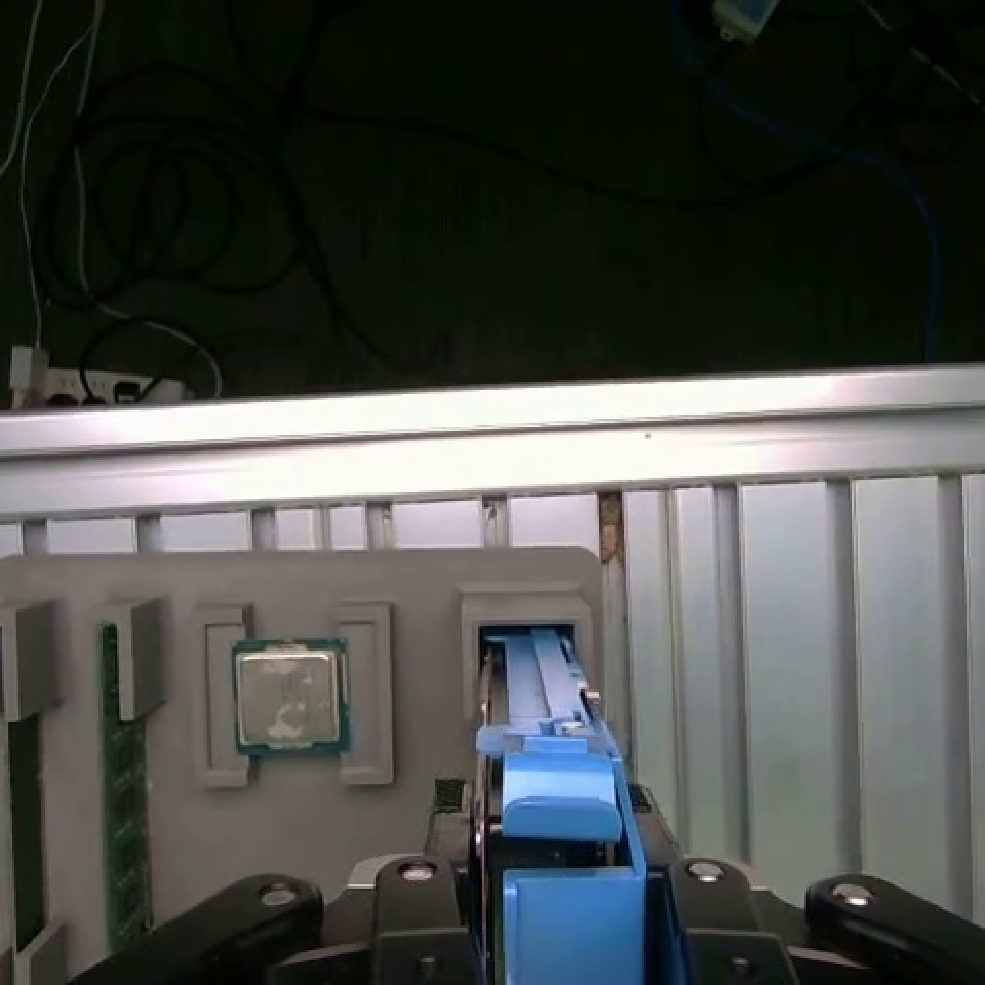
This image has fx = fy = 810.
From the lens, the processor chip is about 26.2 centimeters away.
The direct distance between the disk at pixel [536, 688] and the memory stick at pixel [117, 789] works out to 16.0 centimeters.
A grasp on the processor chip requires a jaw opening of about 3.6 centimeters.
